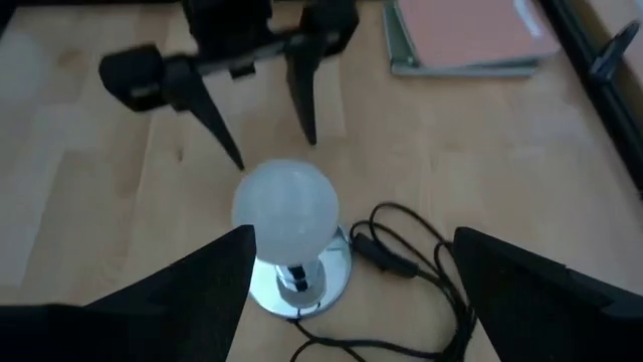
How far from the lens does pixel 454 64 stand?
0.385 metres

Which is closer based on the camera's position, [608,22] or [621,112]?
[621,112]

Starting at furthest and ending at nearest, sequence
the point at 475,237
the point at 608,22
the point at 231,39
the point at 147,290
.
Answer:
the point at 608,22 → the point at 231,39 → the point at 475,237 → the point at 147,290

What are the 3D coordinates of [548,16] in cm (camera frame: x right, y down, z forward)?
(31.1, -23.1, 44.9)

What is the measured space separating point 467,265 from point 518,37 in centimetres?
42.0

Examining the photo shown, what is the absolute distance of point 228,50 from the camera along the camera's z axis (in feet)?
0.772

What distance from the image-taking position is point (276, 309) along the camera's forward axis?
0.896ft

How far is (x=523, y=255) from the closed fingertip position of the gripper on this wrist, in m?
0.048

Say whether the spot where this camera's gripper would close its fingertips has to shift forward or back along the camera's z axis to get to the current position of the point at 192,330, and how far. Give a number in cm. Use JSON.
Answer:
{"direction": "back", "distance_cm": 4.1}

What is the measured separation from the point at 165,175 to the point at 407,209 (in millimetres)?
248

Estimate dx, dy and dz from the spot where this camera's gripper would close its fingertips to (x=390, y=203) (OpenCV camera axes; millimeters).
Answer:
(56, 2, 216)

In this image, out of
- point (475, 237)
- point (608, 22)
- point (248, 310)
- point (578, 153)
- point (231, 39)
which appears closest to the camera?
point (475, 237)

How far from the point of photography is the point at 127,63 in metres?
0.212

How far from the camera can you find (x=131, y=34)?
16.62 inches

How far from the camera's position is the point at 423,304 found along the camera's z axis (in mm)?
288

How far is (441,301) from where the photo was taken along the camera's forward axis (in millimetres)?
290

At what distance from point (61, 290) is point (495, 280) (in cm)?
34.8

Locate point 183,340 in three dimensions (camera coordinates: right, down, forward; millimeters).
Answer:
(-28, 31, 65)

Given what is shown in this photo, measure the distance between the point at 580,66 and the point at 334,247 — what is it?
385 mm

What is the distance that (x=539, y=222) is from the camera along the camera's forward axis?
32.3cm

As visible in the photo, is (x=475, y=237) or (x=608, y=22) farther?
(x=608, y=22)

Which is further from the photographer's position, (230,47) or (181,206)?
(181,206)

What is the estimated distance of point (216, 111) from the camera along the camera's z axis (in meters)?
0.235

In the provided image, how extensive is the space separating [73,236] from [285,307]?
21.4 cm

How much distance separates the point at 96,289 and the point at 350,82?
1.096 feet

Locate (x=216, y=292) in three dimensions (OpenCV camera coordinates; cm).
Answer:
(-2.6, 2.6, 7.8)

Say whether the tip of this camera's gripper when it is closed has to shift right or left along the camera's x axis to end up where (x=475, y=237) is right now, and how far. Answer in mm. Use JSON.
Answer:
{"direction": "right", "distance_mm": 34}
